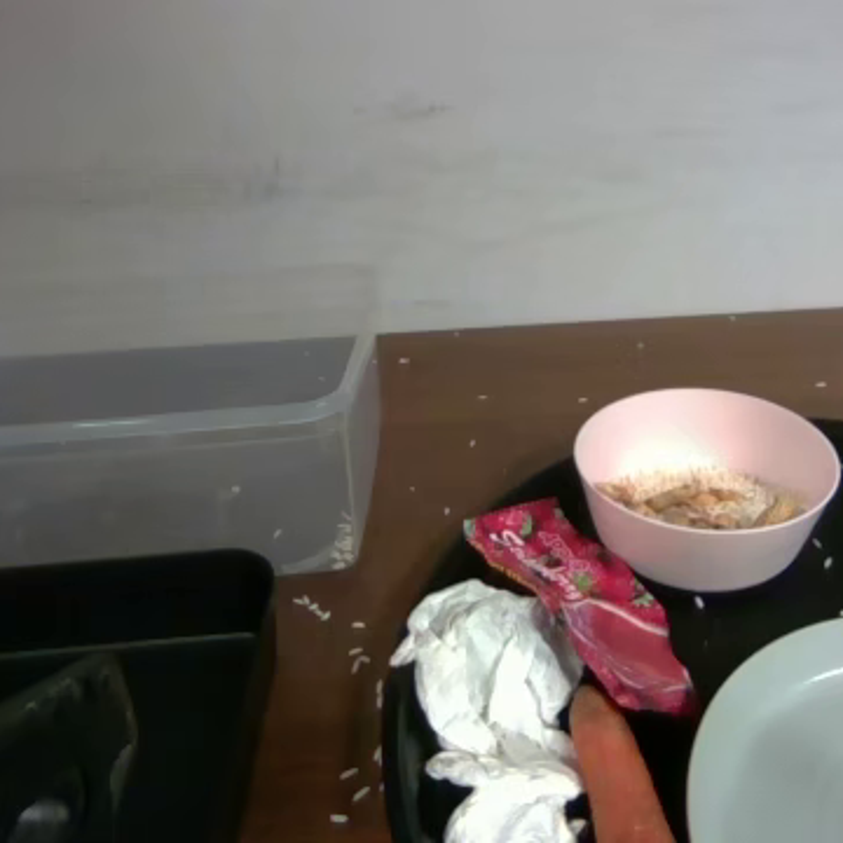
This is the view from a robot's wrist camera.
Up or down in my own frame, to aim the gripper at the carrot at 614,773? down
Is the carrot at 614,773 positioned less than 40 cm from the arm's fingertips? yes
